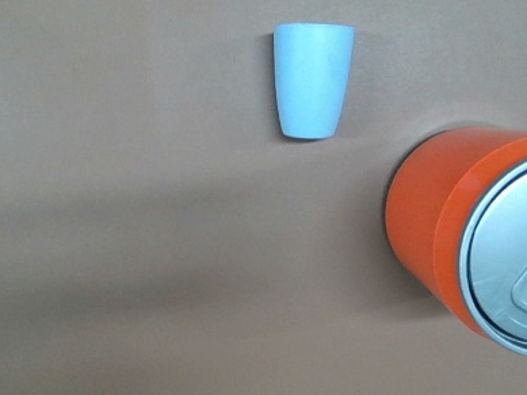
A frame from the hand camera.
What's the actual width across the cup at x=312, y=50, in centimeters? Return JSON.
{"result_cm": 7.0}
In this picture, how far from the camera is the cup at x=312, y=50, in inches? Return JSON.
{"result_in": 19.0}
